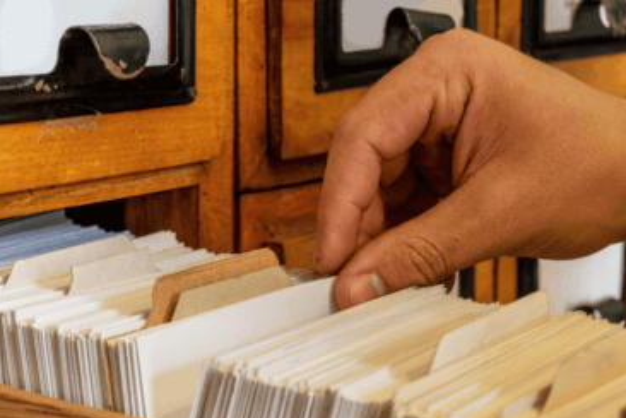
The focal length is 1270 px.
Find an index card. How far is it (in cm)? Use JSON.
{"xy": [202, 278], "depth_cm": 63.7}
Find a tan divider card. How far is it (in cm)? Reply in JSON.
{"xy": [231, 292], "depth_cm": 64.5}
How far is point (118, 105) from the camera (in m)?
0.729
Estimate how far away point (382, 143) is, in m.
0.726
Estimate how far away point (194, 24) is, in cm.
76.9
